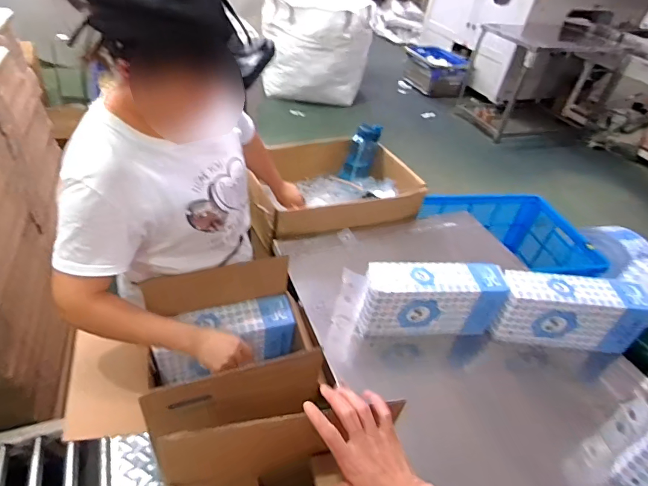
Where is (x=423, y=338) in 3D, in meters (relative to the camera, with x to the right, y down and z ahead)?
(0.261, 0.249, 1.120)

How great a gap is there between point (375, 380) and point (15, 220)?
125.3cm

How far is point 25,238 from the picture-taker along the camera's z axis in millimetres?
1375

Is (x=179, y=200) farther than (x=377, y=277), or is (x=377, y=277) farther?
(x=377, y=277)

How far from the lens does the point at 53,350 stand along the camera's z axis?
4.655 feet

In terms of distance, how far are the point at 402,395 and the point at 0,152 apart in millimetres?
1434

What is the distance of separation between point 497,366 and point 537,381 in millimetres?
111

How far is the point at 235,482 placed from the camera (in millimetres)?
630

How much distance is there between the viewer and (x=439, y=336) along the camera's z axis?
3.681 feet

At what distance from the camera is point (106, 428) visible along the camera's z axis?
81.0 centimetres

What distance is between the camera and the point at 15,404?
118.1cm

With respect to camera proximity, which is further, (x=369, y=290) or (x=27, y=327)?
(x=27, y=327)

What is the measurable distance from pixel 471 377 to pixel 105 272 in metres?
0.931

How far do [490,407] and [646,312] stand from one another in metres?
0.448

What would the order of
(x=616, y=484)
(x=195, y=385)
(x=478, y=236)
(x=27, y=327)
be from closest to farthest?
(x=195, y=385) < (x=616, y=484) < (x=27, y=327) < (x=478, y=236)

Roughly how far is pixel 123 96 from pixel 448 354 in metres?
0.987

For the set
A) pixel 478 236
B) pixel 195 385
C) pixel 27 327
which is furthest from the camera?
pixel 478 236

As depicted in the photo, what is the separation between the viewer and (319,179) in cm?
166.4

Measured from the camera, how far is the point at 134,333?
2.571 ft

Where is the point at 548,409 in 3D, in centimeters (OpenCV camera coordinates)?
(57.5, 42.6, 111.8)

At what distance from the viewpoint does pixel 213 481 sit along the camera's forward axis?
2.017 ft

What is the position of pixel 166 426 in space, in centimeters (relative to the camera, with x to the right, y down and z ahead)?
(-28.0, 32.3, 73.5)

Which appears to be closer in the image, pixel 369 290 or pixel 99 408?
pixel 99 408
